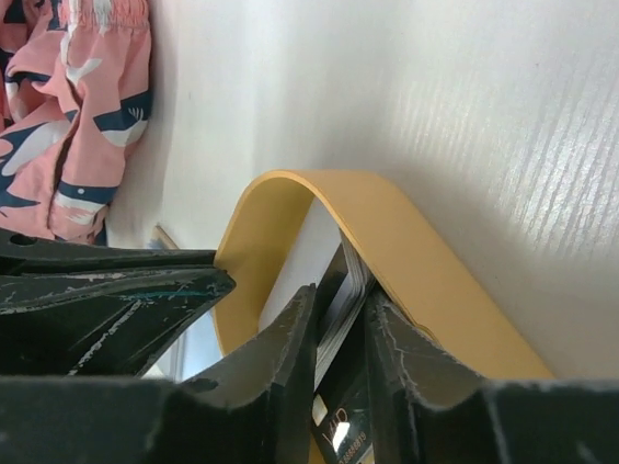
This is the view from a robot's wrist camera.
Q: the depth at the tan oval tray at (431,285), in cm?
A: 13.6 cm
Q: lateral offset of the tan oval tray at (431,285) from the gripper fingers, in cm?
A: Right: 2.6 cm
